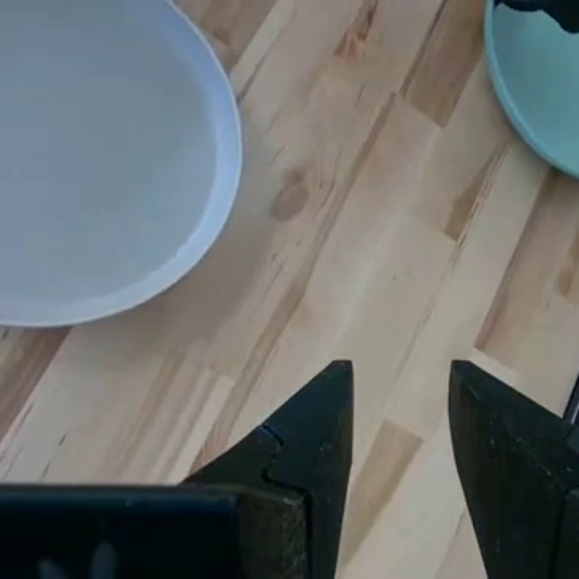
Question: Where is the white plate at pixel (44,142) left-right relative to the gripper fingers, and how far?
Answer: About 6.8 in to the left, I think.

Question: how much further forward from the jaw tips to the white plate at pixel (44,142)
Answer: 6.9 in forward.

